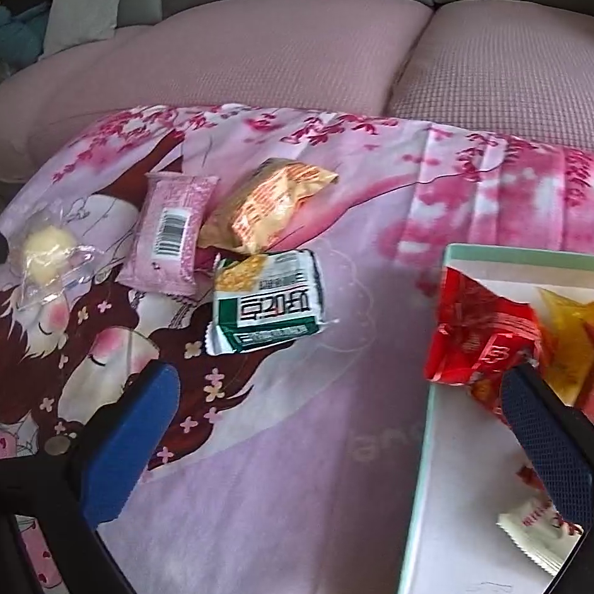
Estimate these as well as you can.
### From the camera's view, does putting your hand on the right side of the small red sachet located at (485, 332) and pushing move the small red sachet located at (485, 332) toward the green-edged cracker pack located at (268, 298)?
yes

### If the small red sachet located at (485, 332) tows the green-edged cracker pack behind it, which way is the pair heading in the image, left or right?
right

